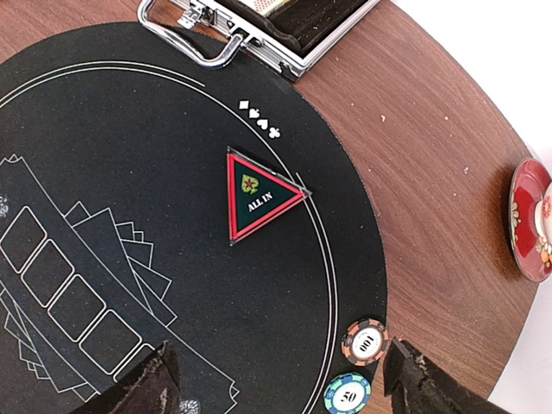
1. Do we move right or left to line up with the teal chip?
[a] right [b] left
a
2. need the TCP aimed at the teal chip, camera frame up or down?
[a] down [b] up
a
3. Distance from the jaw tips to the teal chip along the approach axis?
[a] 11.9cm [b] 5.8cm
b
